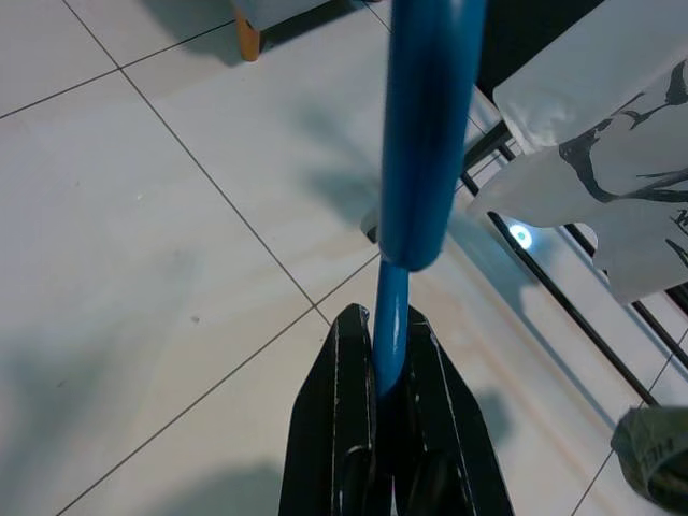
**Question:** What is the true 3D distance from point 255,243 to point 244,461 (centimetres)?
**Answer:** Just about 34.5 centimetres.

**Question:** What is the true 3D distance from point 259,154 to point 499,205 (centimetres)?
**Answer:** Just about 44.3 centimetres.

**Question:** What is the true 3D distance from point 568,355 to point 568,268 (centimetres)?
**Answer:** Just about 18.5 centimetres.

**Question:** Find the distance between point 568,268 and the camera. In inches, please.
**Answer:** Roughly 36.1 inches from the viewpoint.

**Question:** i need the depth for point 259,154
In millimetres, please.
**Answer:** Depth: 814 millimetres.

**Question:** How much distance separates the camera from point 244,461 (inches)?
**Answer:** Around 25.3 inches.

